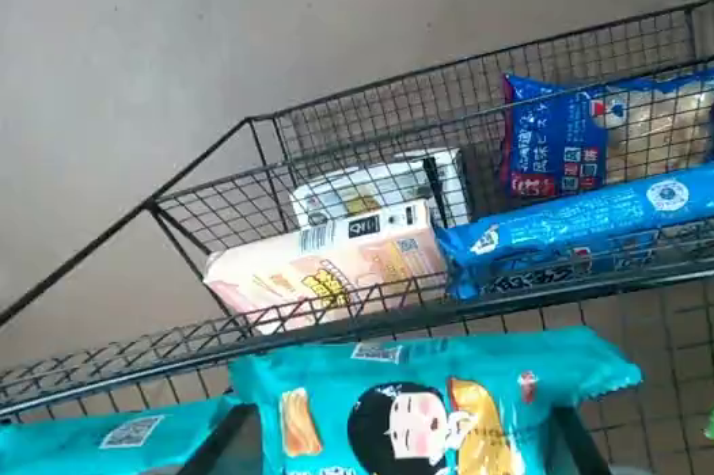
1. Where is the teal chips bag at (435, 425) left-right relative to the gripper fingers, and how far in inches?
0.3 inches right
